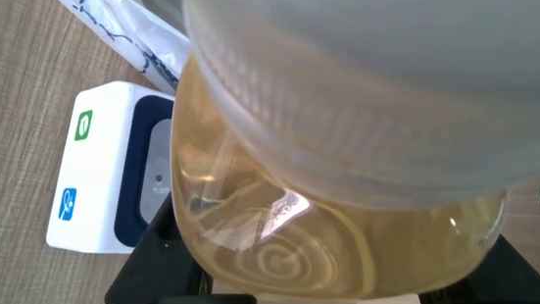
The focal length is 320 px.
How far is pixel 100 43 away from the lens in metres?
0.227

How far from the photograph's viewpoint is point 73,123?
20.3cm

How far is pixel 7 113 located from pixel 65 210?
0.066m

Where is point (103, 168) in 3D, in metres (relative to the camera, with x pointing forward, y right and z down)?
(0.175, -0.091, 0.009)

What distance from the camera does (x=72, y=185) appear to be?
0.612 ft

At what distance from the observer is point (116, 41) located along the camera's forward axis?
0.216 m

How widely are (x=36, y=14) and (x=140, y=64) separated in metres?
0.065

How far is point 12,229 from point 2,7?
0.427 ft

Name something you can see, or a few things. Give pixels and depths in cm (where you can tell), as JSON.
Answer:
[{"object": "yellow bottle", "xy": [335, 217]}, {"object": "scanner", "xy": [110, 182], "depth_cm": 17.3}]

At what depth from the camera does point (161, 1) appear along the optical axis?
263 millimetres

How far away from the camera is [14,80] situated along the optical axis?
191mm

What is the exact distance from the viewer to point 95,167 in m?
0.178

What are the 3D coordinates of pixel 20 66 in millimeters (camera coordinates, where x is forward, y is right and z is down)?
(194, -150, -51)

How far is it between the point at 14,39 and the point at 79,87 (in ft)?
0.137

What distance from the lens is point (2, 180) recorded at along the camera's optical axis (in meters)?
0.184
